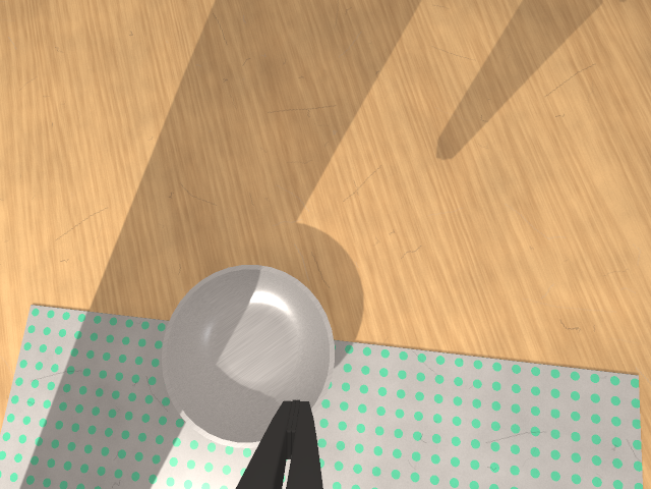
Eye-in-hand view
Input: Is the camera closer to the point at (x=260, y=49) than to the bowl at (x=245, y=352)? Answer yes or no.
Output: No.
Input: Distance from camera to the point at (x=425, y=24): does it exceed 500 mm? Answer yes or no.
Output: No.
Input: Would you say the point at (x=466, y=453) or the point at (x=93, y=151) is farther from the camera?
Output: The point at (x=93, y=151).
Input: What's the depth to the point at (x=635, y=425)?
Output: Approx. 200 mm.
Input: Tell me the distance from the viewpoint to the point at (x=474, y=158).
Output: Approx. 234 mm.
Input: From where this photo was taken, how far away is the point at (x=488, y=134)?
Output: Approx. 236 mm.
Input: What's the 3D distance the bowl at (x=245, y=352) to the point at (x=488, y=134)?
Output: Approx. 236 mm.
